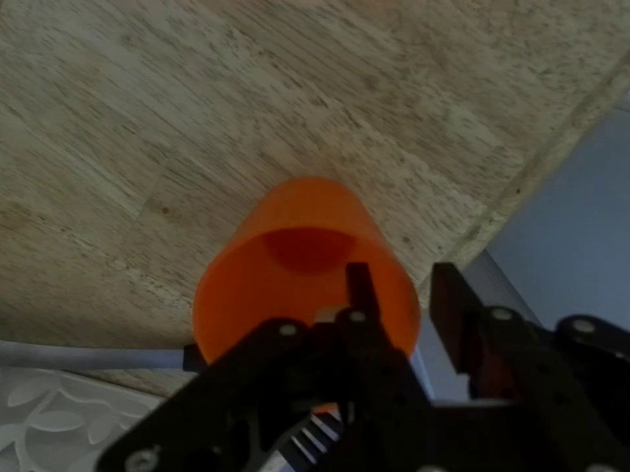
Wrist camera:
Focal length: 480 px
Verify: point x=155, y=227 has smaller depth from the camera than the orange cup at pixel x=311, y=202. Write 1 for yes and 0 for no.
0
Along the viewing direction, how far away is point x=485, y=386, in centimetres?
11.7 cm
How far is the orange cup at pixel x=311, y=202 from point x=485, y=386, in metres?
0.087 m
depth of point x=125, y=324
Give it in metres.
0.269 m
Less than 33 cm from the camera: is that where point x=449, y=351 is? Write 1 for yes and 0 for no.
1
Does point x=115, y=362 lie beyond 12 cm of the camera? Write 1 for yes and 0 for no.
1
